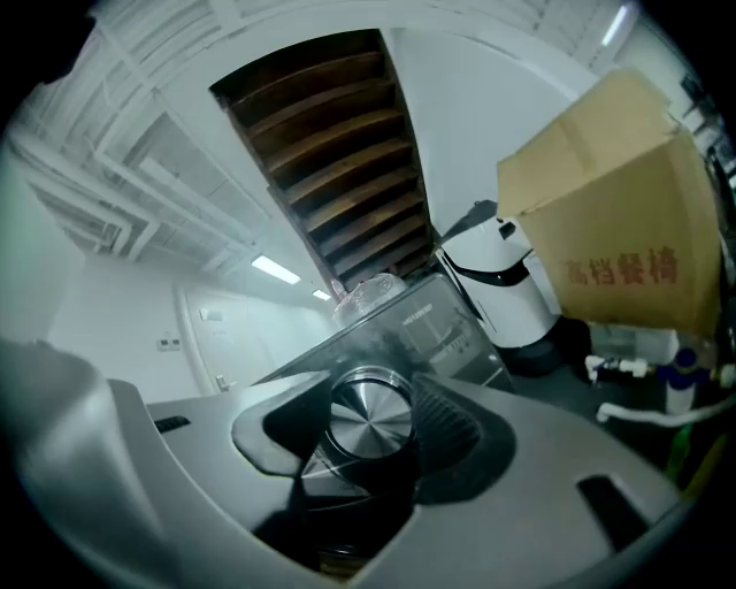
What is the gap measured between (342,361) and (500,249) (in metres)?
1.013

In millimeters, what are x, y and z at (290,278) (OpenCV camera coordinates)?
(-1342, -199, 2757)

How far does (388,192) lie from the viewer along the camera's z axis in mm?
1445

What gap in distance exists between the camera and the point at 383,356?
120 mm

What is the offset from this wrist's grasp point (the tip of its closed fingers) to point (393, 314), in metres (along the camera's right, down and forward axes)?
(0.025, -0.035, 0.019)

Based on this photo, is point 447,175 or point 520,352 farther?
point 447,175

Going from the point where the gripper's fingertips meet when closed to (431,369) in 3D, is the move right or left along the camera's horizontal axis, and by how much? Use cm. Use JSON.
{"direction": "right", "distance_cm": 5.2}

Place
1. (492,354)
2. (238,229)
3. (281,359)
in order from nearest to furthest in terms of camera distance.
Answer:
(492,354) → (238,229) → (281,359)

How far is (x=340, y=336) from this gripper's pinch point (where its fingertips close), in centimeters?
3.2

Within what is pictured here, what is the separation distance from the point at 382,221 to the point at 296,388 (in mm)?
1654

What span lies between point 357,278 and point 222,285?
5.731 ft

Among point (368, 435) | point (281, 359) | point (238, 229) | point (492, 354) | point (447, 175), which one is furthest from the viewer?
point (281, 359)

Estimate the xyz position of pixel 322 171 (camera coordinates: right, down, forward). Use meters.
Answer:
(-0.367, -0.920, 1.159)

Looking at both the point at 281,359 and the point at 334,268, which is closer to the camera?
the point at 334,268

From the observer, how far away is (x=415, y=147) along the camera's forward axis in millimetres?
1199

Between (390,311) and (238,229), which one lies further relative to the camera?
(238,229)

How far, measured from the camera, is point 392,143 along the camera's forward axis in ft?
3.864

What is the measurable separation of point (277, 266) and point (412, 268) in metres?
1.819

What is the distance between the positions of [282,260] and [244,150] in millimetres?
1887

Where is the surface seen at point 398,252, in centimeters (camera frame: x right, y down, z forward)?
(33.0, -44.3, 195.7)

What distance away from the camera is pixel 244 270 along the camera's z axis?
243.0 centimetres

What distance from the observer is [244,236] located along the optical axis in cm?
154.7

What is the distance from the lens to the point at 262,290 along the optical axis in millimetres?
2755

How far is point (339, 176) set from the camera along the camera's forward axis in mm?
1174

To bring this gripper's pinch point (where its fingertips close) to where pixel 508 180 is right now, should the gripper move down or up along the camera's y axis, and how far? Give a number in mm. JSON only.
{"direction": "up", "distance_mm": 406}

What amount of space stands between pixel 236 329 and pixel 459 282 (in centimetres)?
229.2

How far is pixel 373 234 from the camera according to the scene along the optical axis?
1.702 meters
